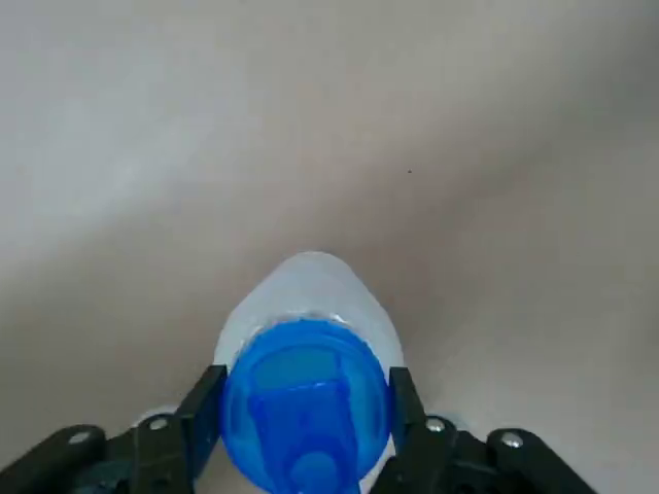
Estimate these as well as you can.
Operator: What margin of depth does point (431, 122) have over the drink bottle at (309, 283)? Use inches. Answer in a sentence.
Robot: My estimate is 7.2 inches.
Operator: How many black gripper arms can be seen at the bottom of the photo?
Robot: There are two black gripper arms.
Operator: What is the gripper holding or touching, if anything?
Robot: a bottle with a blue lid
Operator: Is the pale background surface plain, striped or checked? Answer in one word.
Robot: Plain
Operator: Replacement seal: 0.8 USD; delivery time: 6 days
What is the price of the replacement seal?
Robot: The replacement seal costs 0.8 USD.
